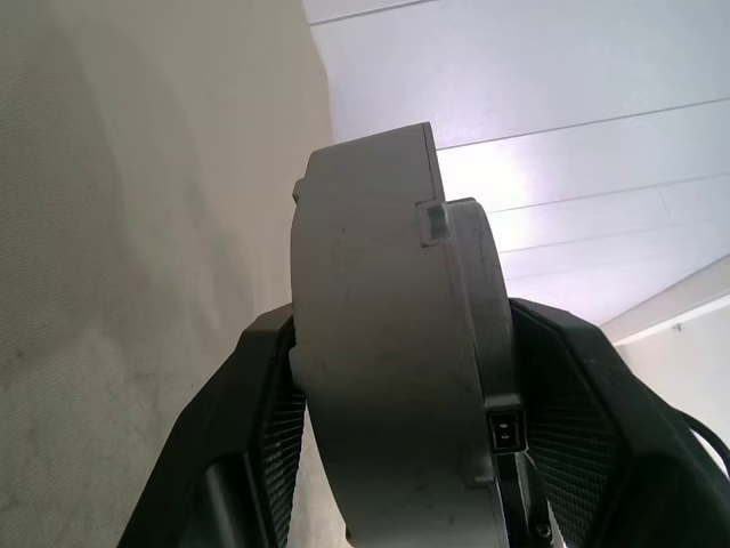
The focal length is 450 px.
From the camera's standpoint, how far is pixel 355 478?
7.7cm

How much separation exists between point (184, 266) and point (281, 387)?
0.451ft

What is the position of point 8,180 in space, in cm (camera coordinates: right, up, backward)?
(-9.0, 2.4, -11.2)

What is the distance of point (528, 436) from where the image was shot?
0.080m

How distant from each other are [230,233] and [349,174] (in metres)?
0.166

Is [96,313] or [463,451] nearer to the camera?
[463,451]

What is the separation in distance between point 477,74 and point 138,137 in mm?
535

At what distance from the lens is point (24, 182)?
0.383 feet

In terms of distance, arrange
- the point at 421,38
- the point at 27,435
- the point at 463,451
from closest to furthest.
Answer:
the point at 463,451, the point at 27,435, the point at 421,38

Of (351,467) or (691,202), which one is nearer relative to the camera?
(351,467)

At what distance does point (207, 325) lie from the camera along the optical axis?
0.669ft

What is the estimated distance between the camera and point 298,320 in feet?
0.252

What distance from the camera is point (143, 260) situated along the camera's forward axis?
0.162 meters

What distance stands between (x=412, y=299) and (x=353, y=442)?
0.085 feet

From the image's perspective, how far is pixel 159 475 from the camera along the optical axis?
6.2 centimetres

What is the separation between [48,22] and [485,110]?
62.0cm

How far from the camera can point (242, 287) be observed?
249mm

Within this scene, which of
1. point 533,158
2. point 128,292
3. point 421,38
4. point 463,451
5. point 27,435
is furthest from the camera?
point 533,158

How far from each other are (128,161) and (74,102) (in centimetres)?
2.7

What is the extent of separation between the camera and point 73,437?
118mm

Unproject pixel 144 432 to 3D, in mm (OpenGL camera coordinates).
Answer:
(-72, -51, -146)

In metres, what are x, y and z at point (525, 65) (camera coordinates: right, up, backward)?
(0.215, 0.279, -0.588)

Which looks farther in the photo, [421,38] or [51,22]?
[421,38]
